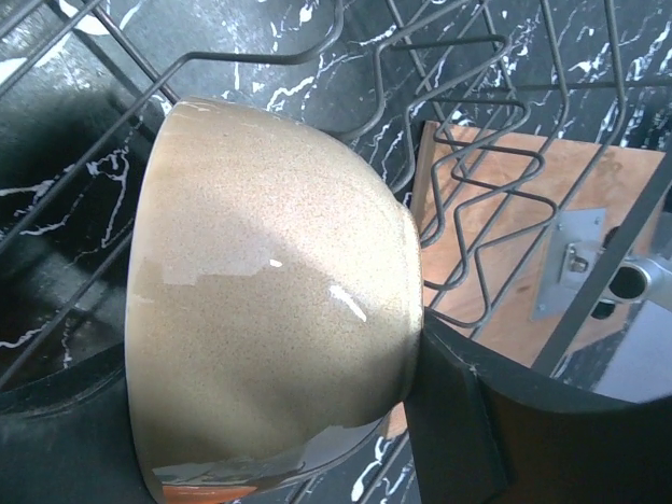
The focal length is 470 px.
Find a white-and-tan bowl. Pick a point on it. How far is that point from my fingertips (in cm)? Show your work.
Where the fingertips would meet: pixel (296, 310), depth ≈ 14.9 cm
White-and-tan bowl: pixel (276, 299), depth ≈ 9.5 cm
Ahead = object depth - fingertip depth = 9.5 - 14.9 = -5.4 cm
Right of the fingertips ≈ -0.3 cm
Down from the fingertips ≈ -0.9 cm
Distance = √(ahead² + right² + down²) = √((-5.4)² + (-0.3)² + (-0.9)²) = 5.5 cm
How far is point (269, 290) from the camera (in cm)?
9.4
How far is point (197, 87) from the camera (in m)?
0.197
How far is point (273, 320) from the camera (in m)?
0.094
